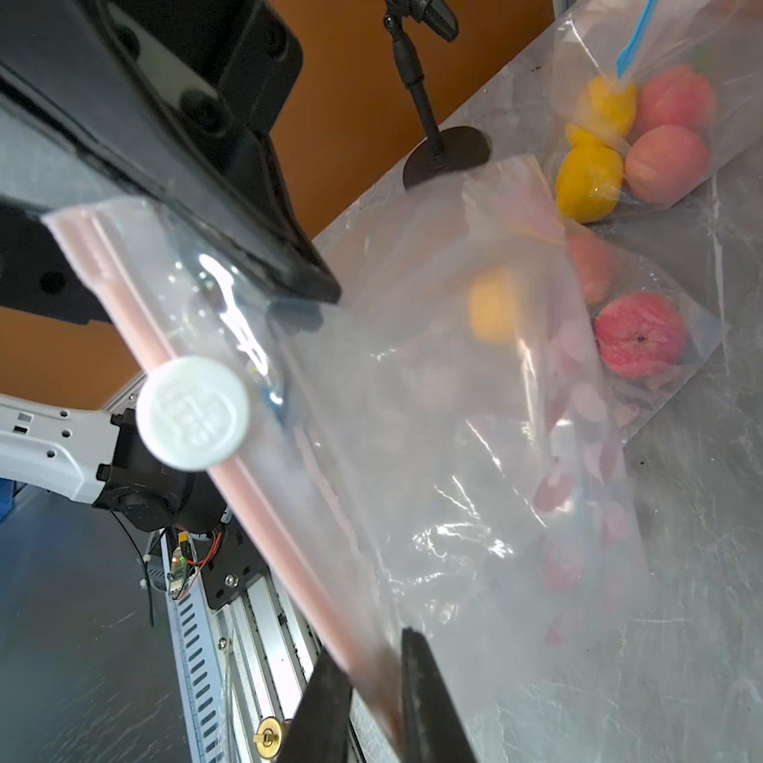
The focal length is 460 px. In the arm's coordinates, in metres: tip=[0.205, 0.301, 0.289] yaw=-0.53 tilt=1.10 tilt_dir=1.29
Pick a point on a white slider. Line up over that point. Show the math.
White slider: at (195, 414)
Going straight down, the gripper lands at: (376, 658)
Offset right in the image ≈ 0.000 m
Offset up in the image ≈ 0.022 m
Image right, in the arm's axes = (cos(yaw), sin(yaw)) = (cos(-0.53), sin(-0.53)) = (0.863, -0.506)
Image up, in the arm's axes = (-sin(yaw), cos(yaw)) = (0.506, 0.863)
Move = offset right × image right + offset up × image up = 0.000 × (0.863, -0.506) + 0.022 × (0.506, 0.863) = (0.011, 0.019) m
Target = tip + move = (0.205, 0.301) + (0.011, 0.019) = (0.216, 0.320) m
Length of the move = √(0.011² + 0.019²) = 0.022 m
Already lined up (within 0.02 m)? 0.022 ≥ 0.02, so no
